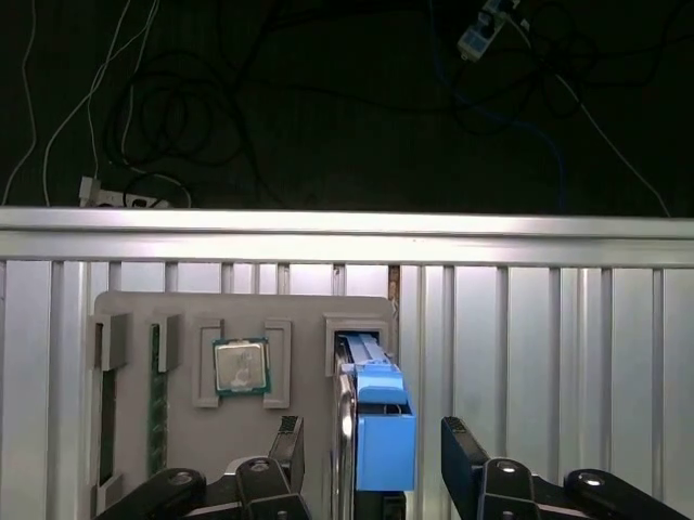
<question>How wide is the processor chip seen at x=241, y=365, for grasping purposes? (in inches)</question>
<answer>Roughly 1.4 inches.</answer>
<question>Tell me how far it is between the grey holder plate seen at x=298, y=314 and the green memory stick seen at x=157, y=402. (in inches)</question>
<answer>~4.3 inches</answer>
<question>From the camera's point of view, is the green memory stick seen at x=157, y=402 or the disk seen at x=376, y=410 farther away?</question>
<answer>The green memory stick, by depth.</answer>
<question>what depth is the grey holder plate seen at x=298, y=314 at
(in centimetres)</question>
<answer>It's roughly 29.9 centimetres from the lens.</answer>
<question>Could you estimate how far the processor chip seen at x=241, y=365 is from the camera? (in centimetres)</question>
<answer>28.5 centimetres.</answer>
